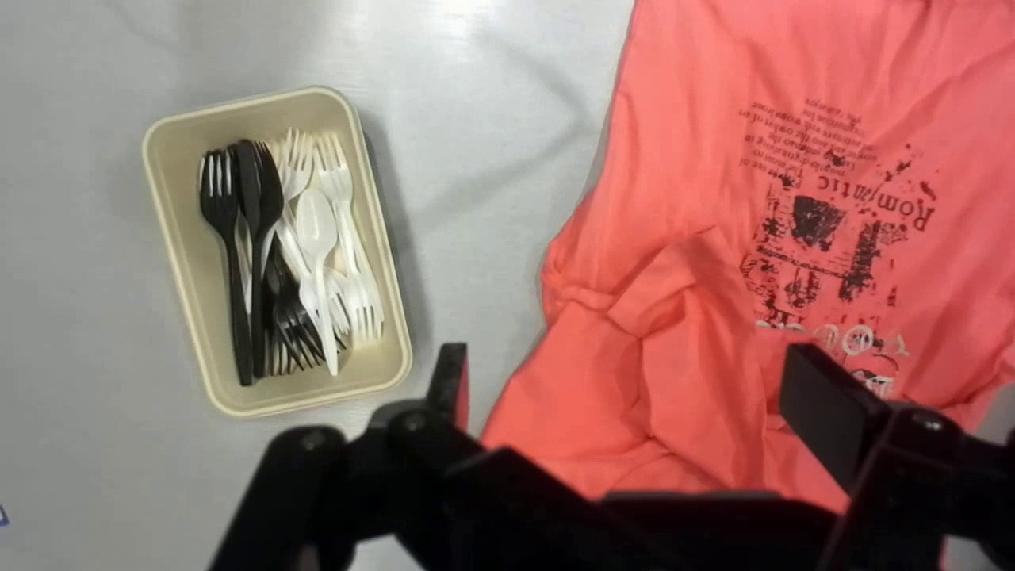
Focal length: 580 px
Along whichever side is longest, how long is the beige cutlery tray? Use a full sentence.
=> Along its longest axis, the beige cutlery tray measures 226 millimeters.
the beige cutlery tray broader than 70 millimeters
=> yes
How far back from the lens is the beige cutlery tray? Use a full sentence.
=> The beige cutlery tray appears at a camera distance of 420 millimeters.
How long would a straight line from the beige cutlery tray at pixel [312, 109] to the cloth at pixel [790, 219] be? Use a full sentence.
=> The distance from the beige cutlery tray at pixel [312, 109] to the cloth at pixel [790, 219] is 372 millimeters.
